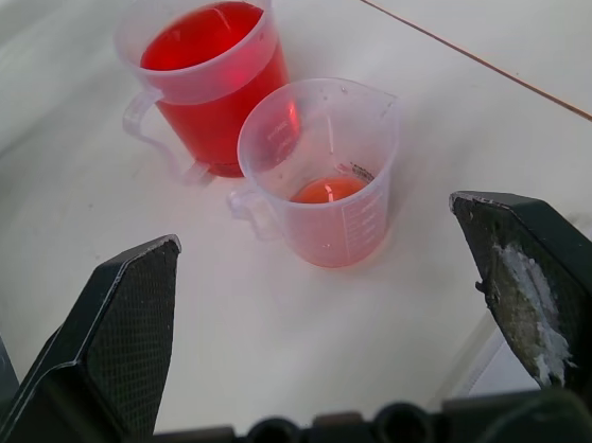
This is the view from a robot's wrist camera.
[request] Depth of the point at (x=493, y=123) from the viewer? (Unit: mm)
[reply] The camera is 280 millimetres from the point at (x=493, y=123).
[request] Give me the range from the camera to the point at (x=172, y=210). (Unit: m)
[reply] Estimated at 0.290 metres.
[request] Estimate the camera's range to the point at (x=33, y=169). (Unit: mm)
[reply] It's 336 millimetres away.
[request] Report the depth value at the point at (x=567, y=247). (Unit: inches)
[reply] Somewhere near 2.6 inches.
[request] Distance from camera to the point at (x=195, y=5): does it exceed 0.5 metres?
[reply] no
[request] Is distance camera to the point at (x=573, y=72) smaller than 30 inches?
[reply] yes
